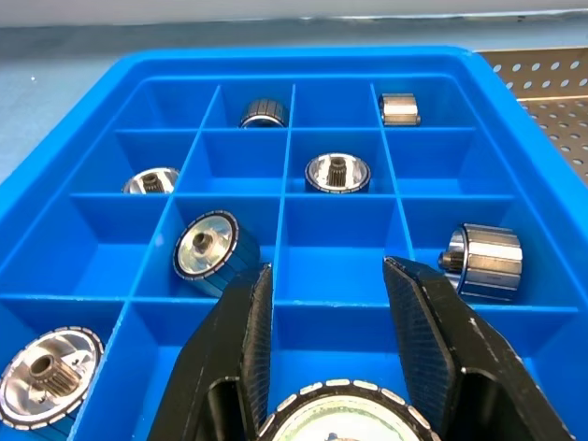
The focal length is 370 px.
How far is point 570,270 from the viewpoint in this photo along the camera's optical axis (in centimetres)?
12.6

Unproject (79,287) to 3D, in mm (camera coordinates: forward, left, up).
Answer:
(178, 103, -32)

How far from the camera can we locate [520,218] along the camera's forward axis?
157 millimetres

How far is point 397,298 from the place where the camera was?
0.306 feet

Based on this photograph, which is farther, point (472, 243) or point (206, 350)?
point (472, 243)

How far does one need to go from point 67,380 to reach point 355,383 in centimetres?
10.5

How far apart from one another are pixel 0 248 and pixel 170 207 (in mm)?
65

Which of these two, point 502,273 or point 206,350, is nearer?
point 206,350

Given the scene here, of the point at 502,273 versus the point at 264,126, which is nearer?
the point at 502,273

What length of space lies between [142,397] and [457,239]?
0.146 metres

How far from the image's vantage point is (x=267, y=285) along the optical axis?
0.309 ft

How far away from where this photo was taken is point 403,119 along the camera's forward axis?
0.224m

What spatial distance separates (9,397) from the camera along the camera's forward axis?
125 mm

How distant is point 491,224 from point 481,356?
5.02 inches

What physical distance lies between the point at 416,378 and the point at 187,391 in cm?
4.7

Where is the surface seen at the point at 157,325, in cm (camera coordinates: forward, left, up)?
(14.3, 5.2, -4.1)

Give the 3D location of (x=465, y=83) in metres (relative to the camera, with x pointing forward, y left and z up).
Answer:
(0.215, -0.099, 0.080)

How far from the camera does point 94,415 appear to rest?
11.2cm

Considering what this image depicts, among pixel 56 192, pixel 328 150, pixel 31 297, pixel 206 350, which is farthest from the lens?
pixel 328 150

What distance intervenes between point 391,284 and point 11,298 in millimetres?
131

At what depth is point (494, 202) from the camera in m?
0.165

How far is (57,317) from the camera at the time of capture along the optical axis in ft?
0.458

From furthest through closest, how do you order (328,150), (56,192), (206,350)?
1. (328,150)
2. (56,192)
3. (206,350)
